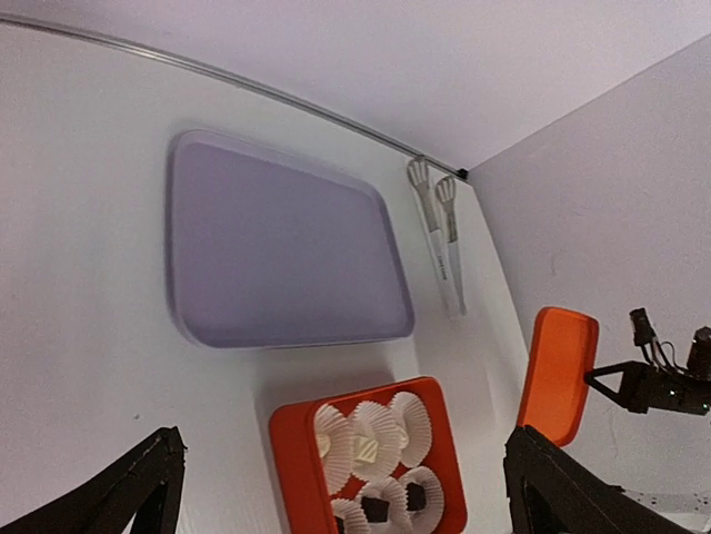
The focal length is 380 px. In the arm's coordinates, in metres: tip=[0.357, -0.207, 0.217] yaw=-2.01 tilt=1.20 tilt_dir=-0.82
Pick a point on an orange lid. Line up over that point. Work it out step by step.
Orange lid: pixel (563, 345)
Going straight down, the gripper lands at: (142, 455)
Offset right in the image ≈ 0.409 m
Offset up in the image ≈ 0.141 m
Image right, in the arm's axes = (cos(yaw), sin(yaw)) = (cos(-2.01), sin(-2.01)) = (-0.425, -0.905)
Image up, in the arm's axes = (-sin(yaw), cos(yaw)) = (0.905, -0.425)
Move = offset right * image right + offset up * image up = 0.409 * (-0.425, -0.905) + 0.141 * (0.905, -0.425) = (-0.046, -0.430) m
Goal = tip + move = (0.357, -0.207) + (-0.046, -0.430) = (0.311, -0.637) m
Distance to move = sqrt((-0.046)^2 + (-0.430)^2) = 0.432 m
Already lined up (within 0.02 m)? 0.432 >= 0.02, so no
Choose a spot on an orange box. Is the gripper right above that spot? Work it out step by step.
Orange box: pixel (307, 500)
Going straight down, the gripper lands at: (142, 455)
Offset right in the image ≈ 0.122 m
Offset up in the image ≈ -0.019 m
Image right, in the arm's axes = (cos(yaw), sin(yaw)) = (cos(-2.01), sin(-2.01)) = (-0.425, -0.905)
Image up, in the arm's axes = (-sin(yaw), cos(yaw)) = (0.905, -0.425)
Move = offset right * image right + offset up * image up = 0.122 * (-0.425, -0.905) + (-0.019) * (0.905, -0.425) = (-0.069, -0.102) m
Goal = tip + move = (0.357, -0.207) + (-0.069, -0.102) = (0.288, -0.309) m
Distance to move = sqrt((-0.069)^2 + (-0.102)^2) = 0.123 m
Lined up (within 0.02 m)? 0.123 >= 0.02, so no
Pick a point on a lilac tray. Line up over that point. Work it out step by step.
Lilac tray: pixel (284, 260)
Going straight down, the gripper lands at: (142, 455)
Offset right in the image ≈ 0.098 m
Offset up in the image ≈ 0.205 m
Image right, in the arm's axes = (cos(yaw), sin(yaw)) = (cos(-2.01), sin(-2.01)) = (-0.425, -0.905)
Image up, in the arm's axes = (-sin(yaw), cos(yaw)) = (0.905, -0.425)
Move = offset right * image right + offset up * image up = 0.098 * (-0.425, -0.905) + 0.205 * (0.905, -0.425) = (0.144, -0.176) m
Goal = tip + move = (0.357, -0.207) + (0.144, -0.176) = (0.501, -0.383) m
Distance to move = sqrt(0.144^2 + (-0.176)^2) = 0.227 m
Already lined up (within 0.02 m)? 0.227 >= 0.02, so no
